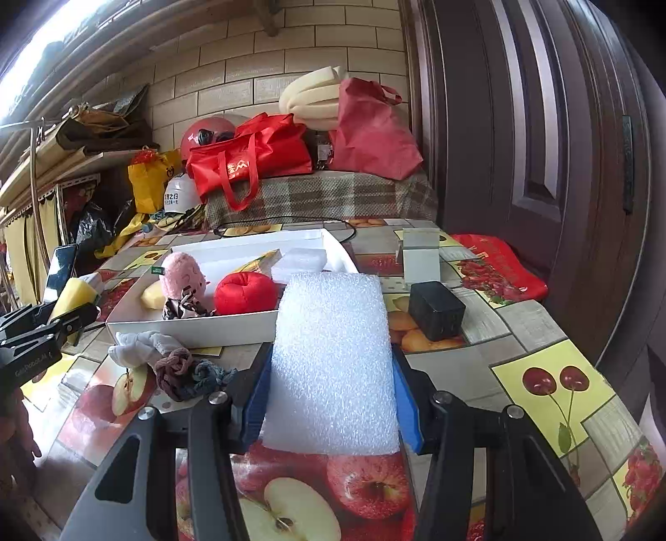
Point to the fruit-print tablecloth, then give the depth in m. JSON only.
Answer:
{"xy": [537, 375], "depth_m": 0.172}

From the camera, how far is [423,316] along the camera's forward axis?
9.99 inches

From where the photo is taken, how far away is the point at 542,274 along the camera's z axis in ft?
1.570

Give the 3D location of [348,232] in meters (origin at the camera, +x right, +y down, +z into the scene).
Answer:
(0.041, -0.111, 0.564)

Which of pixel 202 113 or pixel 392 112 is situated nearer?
pixel 392 112

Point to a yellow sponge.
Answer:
(75, 296)

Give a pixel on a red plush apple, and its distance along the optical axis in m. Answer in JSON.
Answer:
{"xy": [246, 294], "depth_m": 0.246}

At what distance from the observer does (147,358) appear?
0.595ft

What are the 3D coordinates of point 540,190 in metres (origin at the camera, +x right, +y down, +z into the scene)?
(0.528, -0.231, 0.454)

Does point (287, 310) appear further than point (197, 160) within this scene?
No

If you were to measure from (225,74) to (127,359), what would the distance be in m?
1.182

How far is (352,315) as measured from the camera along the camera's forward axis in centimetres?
11.5

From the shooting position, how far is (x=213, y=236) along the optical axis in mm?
603

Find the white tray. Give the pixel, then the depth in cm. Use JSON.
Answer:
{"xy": [196, 327], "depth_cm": 22.0}

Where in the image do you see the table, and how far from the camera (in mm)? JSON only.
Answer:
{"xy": [541, 333], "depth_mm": 215}

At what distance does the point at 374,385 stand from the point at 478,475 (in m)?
0.118

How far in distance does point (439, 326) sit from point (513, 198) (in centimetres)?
60.5

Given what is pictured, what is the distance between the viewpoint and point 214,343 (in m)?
0.235

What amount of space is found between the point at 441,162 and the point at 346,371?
0.791 metres

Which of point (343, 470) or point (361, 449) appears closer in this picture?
point (361, 449)

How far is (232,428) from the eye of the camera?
2.57 inches

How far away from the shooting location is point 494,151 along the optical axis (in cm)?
61.1

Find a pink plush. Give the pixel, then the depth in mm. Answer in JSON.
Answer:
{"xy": [183, 275], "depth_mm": 266}
